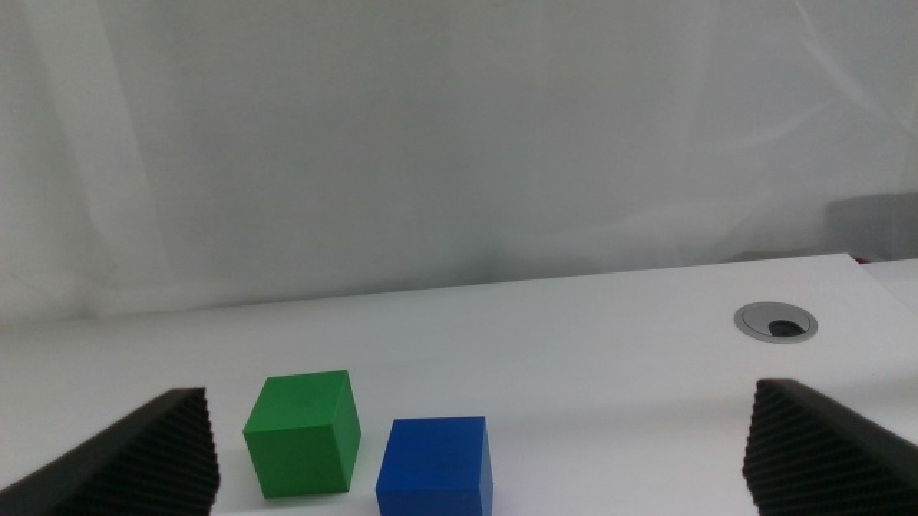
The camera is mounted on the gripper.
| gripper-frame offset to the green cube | Left by 0.09 metres; down by 0.14 metres; forward by 0.20 metres |
